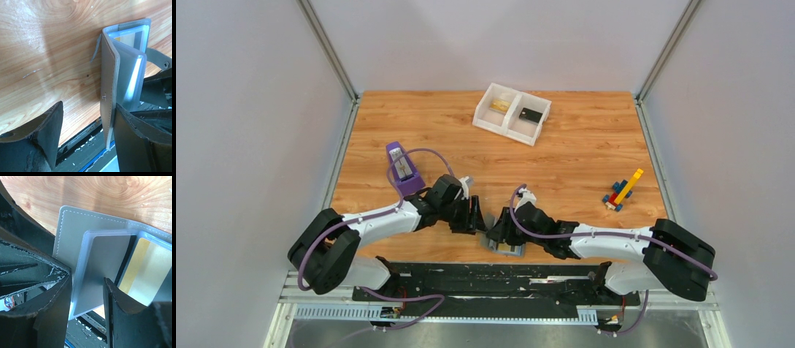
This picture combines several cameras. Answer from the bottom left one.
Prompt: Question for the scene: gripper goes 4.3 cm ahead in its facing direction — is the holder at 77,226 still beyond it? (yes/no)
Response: no

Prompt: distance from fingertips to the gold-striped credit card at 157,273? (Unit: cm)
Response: roughly 6.7 cm

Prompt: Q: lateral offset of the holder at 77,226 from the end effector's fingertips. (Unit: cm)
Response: 0.8 cm to the left

